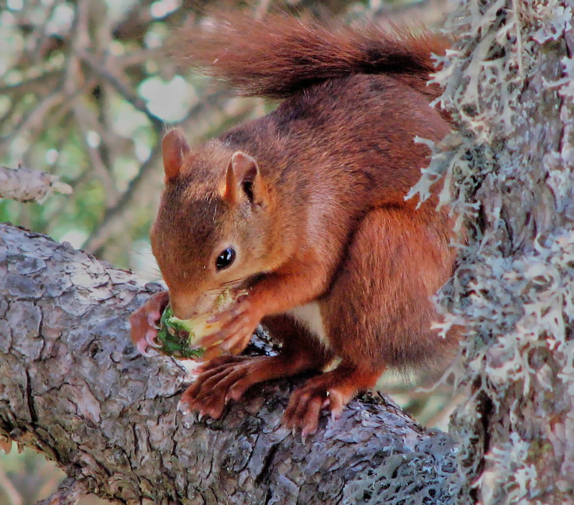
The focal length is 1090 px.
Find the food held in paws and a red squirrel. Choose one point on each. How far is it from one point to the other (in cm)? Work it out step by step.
Food held in paws: pixel (190, 330), depth ≈ 45.4 cm
Red squirrel: pixel (308, 212), depth ≈ 48.5 cm
Difference in the image plane ≈ 7.1 cm
Depth difference = 48.5 - 45.4 = 3.1 cm
Distance = √(difference in the image plane² + depth difference²) = √(7.1² + 3.1²) = 7.7 cm
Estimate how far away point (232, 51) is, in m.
0.52
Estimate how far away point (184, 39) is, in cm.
52.8
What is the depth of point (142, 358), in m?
0.47
